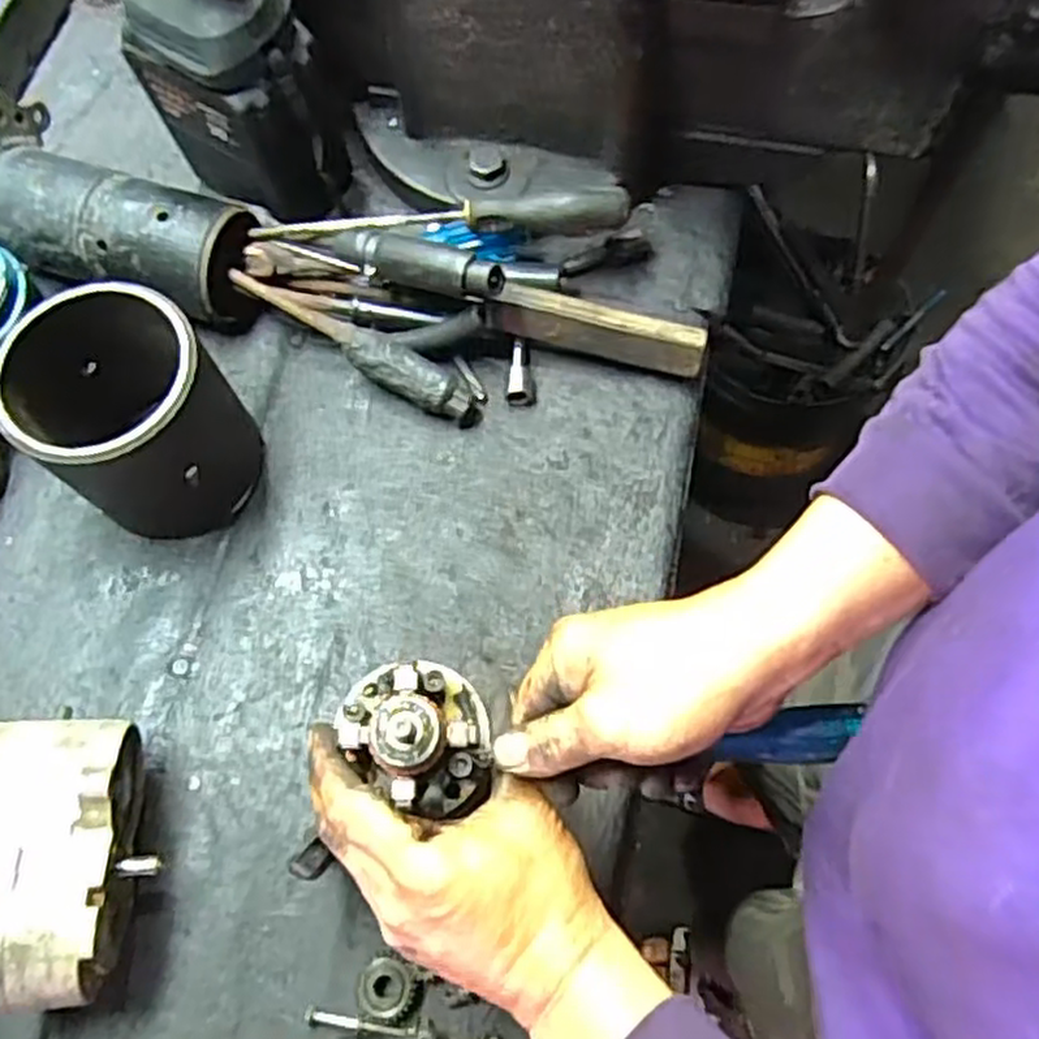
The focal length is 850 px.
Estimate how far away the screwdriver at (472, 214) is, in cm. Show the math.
Edges: (249, 236), (630, 209)
Actual span across the line of sight ≈ 25.3 cm
Span in the image = √((630 - 249)² + (236 - 209)²) = 382 px
Distance from the camera = focal length × actual span / span in the image = 850 × 25.3 / 382 = 56.3 cm
